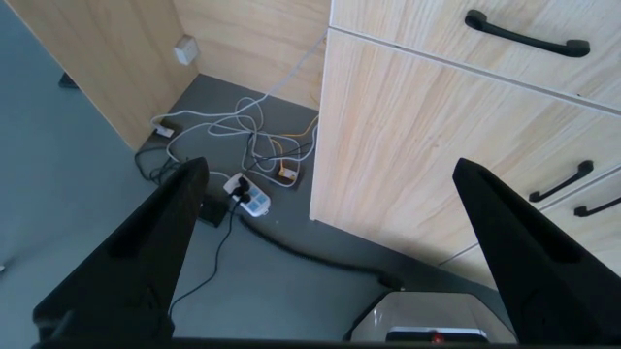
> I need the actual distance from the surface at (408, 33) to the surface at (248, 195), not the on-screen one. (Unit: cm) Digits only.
73.6
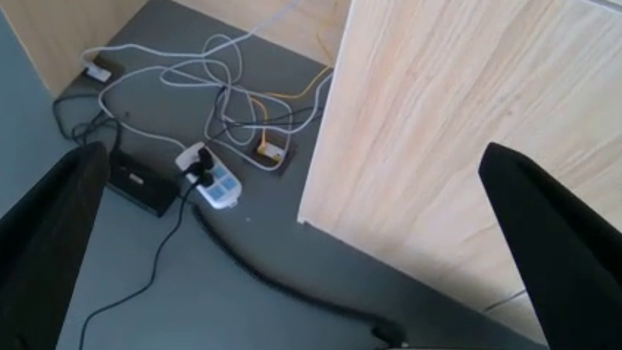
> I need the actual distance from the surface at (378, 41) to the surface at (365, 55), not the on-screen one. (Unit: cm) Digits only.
2.8
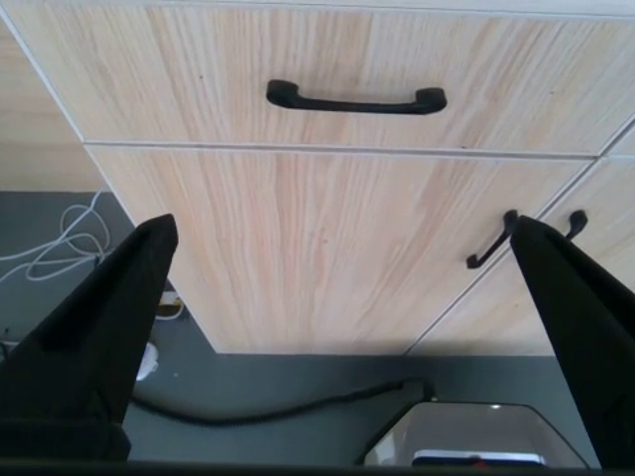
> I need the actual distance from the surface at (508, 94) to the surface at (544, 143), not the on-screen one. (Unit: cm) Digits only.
7.0
